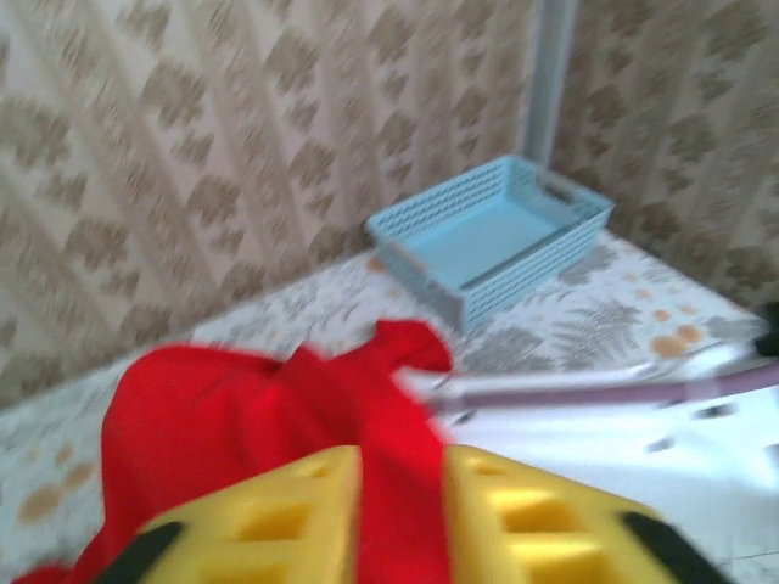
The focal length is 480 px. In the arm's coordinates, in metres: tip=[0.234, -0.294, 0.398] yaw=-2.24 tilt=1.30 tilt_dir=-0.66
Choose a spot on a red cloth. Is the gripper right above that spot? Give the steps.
Red cloth: pixel (201, 420)
Spot straight below the gripper: below the image
Error right in the image ≈ -0.127 m
Error up in the image ≈ 0.117 m
Image right, in the arm's axes = (cos(yaw), sin(yaw)) = (cos(-2.24), sin(-2.24)) = (-0.620, -0.784)
Image up, in the arm's axes = (-sin(yaw), cos(yaw)) = (0.784, -0.620)
Move = error right · image right + error up · image up = -0.127 · (-0.620, -0.784) + 0.117 · (0.784, -0.620) = (0.170, 0.027) m
Goal = tip + move = (0.234, -0.294) + (0.170, 0.027) = (0.404, -0.267) m
Length of the move = √(0.170² + 0.027²) = 0.172 m
Lined up (within 0.02 m)? 0.172 ≥ 0.02, so no
